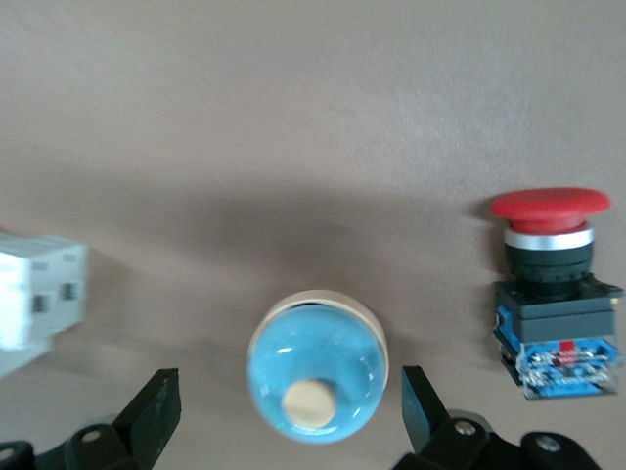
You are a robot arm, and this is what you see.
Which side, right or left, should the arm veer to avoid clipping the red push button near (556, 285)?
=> left
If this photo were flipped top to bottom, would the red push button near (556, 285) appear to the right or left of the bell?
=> right
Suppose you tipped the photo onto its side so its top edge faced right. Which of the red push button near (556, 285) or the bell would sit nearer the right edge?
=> the red push button
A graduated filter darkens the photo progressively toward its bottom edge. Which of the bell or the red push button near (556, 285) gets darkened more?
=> the bell
